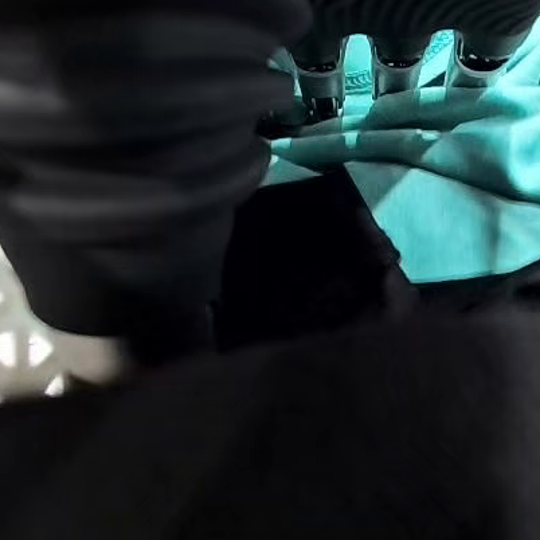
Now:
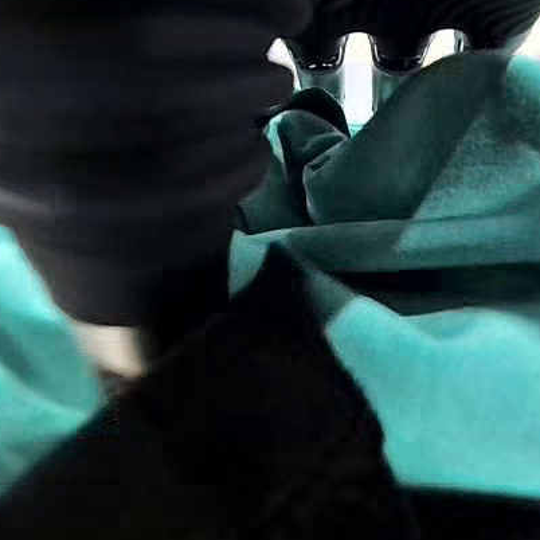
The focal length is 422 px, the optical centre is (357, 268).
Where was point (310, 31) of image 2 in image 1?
on the gripper
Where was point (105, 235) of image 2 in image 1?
on the gripper
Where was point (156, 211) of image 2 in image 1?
on the gripper
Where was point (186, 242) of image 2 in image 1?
on the gripper
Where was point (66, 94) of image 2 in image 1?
on the gripper
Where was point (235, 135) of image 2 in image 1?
on the gripper
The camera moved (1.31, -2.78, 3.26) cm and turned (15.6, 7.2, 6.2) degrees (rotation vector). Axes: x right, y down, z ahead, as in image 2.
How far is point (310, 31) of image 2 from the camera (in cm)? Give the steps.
Match in image 1: it moves with the camera, so can't triangulate
Depth ~ 8.7 cm
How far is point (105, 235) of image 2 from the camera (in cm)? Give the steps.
Match in image 1: it moves with the camera, so can't triangulate
Depth ~ 6.0 cm
